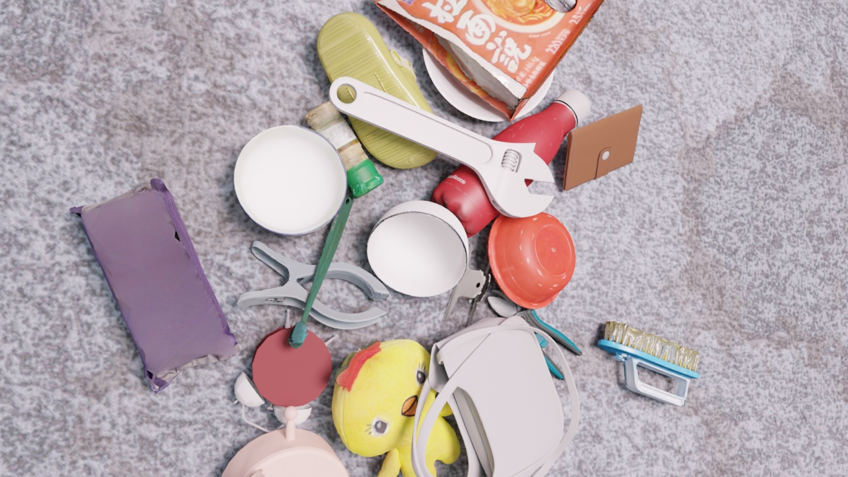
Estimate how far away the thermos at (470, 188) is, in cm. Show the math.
Edge pixels: (577, 90), (453, 214)
Real size across the view: about 21.3 cm
Size in the image = sqrt((577 - 453)^2 + (214 - 90)^2) = 175 px
Focal length: about 610 px
Distance = focal length * real size / size in the image = 610 * 21.3 / 175 = 74.2 cm
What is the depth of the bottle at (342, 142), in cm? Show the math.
Edge pixels: (317, 106), (370, 191)
Real size across the view: about 11.5 cm
Size in the image = sqrt((370 - 317)^2 + (191 - 106)^2) = 100 px
Distance = focal length * real size / size in the image = 610 * 11.5 / 100 = 70.2 cm
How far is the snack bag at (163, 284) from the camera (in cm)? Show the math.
Edge pixels: (116, 196), (193, 366)
Real size across the view: about 19.1 cm
Size in the image = sqrt((193 - 116)^2 + (366 - 196)^2) = 187 px
Distance = focal length * real size / size in the image = 610 * 19.1 / 187 = 62.3 cm
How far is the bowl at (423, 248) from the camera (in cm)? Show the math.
Edge pixels: (366, 248), (468, 248)
Real size across the view: about 11.6 cm
Size in the image = 468 - 366 = 102 px
Distance = focal length * real size / size in the image = 610 * 11.6 / 102 = 69.4 cm
